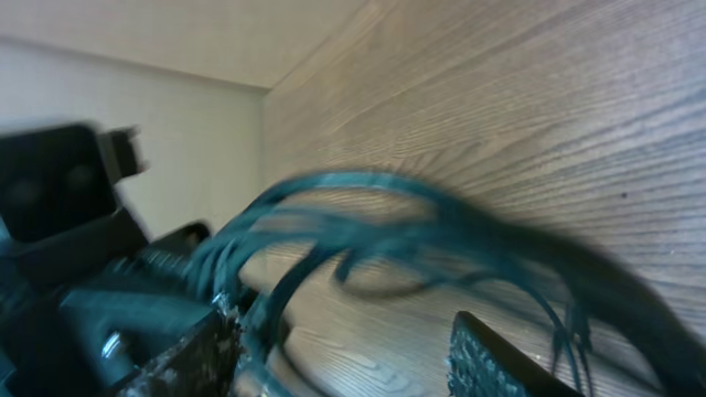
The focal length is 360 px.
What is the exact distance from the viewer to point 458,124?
1.293ft

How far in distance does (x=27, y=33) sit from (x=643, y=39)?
0.909 metres

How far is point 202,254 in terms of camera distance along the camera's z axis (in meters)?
0.143

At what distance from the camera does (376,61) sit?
52.2 cm

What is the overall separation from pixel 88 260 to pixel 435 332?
0.369 m

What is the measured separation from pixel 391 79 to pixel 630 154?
1.001 feet

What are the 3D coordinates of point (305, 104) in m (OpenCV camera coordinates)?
(-0.091, -0.187, 0.723)

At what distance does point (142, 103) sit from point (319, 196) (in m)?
0.477

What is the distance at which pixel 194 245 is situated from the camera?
0.488 feet

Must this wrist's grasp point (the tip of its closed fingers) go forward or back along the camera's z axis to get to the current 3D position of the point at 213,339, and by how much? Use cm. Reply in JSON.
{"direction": "back", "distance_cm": 2.0}

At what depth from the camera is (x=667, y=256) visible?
24.1cm

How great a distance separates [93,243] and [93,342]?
3.9 centimetres

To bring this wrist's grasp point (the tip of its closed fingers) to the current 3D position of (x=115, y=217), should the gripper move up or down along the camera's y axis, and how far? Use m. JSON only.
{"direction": "up", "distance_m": 0.026}

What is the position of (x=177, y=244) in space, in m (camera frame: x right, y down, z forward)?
(-0.073, 0.020, 0.151)

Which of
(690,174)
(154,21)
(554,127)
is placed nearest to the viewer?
(690,174)

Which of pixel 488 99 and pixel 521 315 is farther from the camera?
pixel 488 99

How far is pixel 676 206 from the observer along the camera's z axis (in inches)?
9.35

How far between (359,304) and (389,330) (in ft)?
0.249

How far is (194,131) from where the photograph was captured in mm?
851

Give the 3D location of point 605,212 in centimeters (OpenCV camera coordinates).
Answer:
(19.6, 1.2, 27.3)

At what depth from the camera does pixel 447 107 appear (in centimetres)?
40.7

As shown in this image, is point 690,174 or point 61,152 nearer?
point 61,152

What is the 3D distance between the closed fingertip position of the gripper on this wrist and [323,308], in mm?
575

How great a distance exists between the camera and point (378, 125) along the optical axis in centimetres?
51.5

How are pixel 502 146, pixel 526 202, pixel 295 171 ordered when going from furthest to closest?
pixel 295 171
pixel 502 146
pixel 526 202

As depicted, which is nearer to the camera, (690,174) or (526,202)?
(690,174)

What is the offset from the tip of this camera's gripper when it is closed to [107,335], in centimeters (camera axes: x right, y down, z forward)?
(-8.8, 1.6, 3.4)
